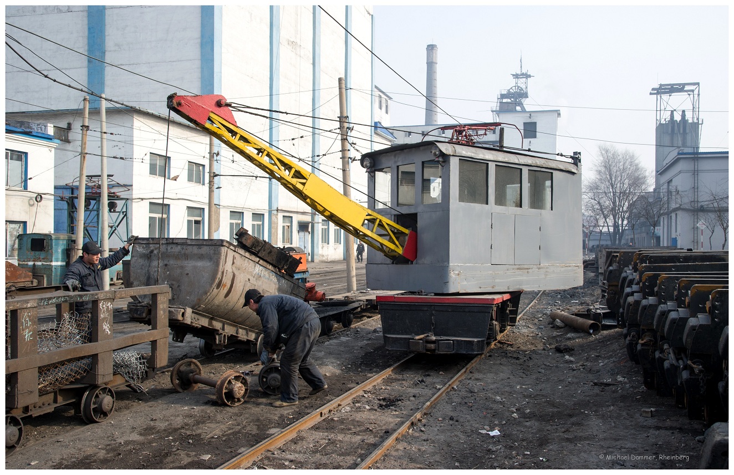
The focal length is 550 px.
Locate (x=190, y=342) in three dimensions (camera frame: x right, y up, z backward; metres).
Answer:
(-3.50, -2.08, -10.89)

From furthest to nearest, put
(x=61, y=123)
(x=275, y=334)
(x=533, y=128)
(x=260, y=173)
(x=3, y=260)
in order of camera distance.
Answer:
(x=533, y=128), (x=260, y=173), (x=61, y=123), (x=275, y=334), (x=3, y=260)

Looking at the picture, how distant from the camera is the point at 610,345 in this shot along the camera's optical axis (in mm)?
10367

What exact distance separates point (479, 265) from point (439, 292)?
0.87m

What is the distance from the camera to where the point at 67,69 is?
110ft

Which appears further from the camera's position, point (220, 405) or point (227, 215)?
point (227, 215)

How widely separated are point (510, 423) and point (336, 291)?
596 inches

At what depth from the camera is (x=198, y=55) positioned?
3170cm

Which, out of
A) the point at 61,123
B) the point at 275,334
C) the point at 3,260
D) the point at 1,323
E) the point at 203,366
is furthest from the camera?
the point at 61,123

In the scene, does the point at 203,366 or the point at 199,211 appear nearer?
the point at 203,366

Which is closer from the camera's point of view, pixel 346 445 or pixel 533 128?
pixel 346 445

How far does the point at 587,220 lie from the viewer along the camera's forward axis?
2586 inches

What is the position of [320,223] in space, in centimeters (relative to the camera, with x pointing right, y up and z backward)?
(-360, 111, -4225)

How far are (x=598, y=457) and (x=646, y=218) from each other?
44.7 m

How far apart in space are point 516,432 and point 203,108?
240 inches

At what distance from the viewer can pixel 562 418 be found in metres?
6.55

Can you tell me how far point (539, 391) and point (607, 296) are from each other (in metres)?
5.06

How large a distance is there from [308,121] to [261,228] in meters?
9.26

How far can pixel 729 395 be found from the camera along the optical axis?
4.40 meters

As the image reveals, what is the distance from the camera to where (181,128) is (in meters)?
29.8

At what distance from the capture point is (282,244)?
3688 centimetres

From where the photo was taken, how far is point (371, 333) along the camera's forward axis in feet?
39.0

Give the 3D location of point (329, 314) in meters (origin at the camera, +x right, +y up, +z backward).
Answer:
(-0.77, -1.59, -11.31)
